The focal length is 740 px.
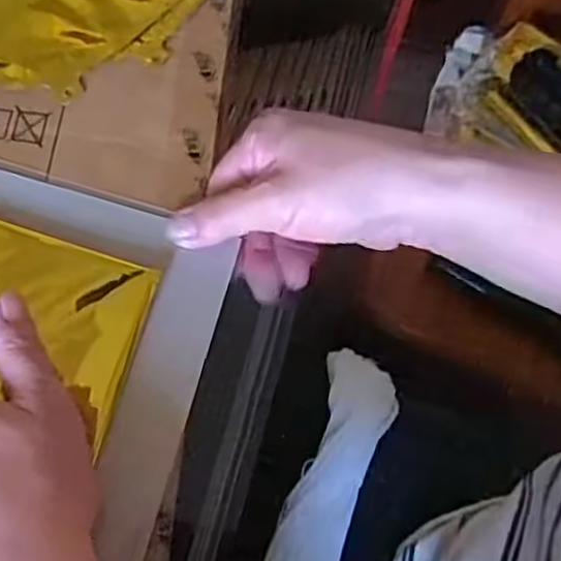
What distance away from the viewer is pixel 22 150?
0.350m

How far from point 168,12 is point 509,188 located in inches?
8.06

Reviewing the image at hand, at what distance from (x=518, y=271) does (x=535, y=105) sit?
0.519 meters

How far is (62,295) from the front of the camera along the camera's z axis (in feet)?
1.025

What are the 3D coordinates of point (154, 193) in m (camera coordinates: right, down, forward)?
(-0.063, -0.043, 0.354)

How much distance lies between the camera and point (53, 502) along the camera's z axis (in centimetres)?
24.0

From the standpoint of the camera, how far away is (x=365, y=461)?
0.528 m

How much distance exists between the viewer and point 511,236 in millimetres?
327

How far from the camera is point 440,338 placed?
70.1 cm

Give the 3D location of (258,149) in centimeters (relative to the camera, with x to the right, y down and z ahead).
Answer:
(-1.2, -6.0, 33.5)

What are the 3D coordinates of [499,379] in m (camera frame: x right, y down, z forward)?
(0.184, 0.086, 0.695)

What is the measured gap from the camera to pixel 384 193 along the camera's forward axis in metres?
0.317

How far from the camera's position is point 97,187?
34.8 centimetres

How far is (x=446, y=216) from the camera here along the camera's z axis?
32.3 cm
